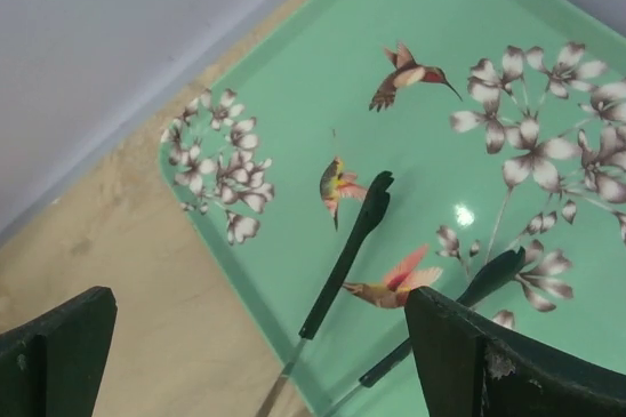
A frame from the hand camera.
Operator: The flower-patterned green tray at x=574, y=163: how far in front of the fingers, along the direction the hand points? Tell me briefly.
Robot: Close to 15.8cm.
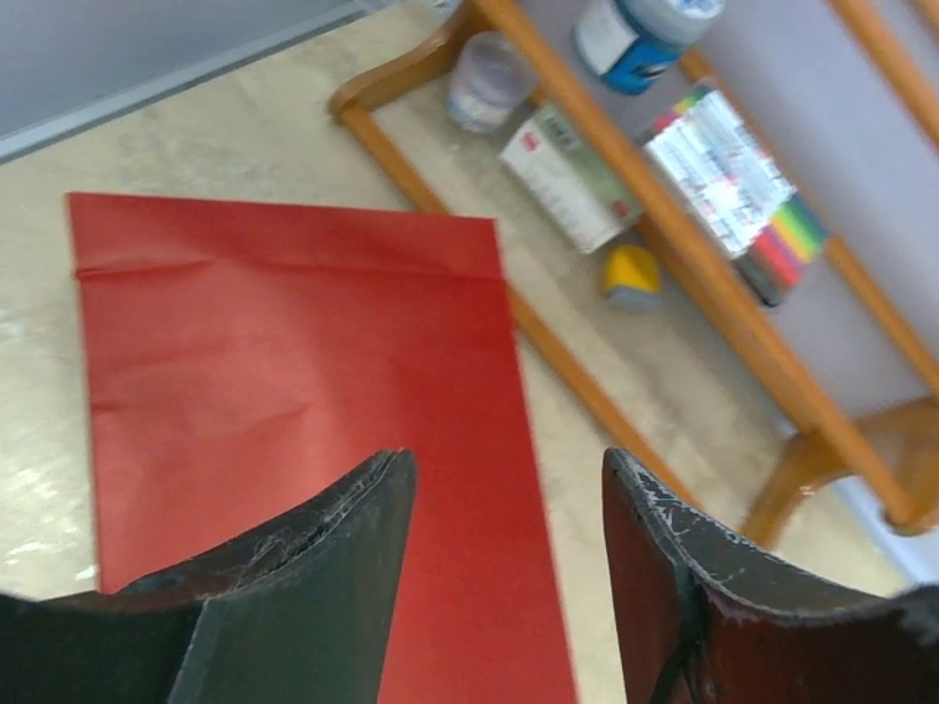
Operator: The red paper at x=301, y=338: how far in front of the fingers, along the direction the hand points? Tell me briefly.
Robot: Close to 14.4cm.
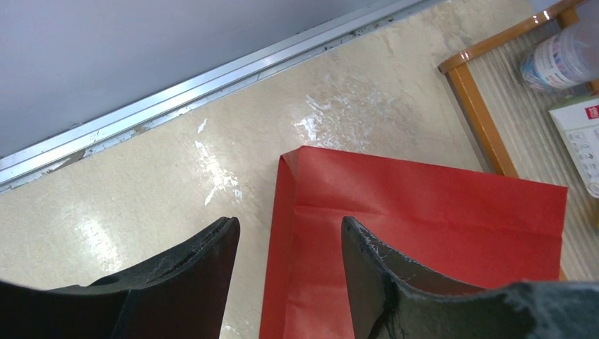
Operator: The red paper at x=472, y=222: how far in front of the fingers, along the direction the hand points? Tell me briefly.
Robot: Close to 4.0cm.
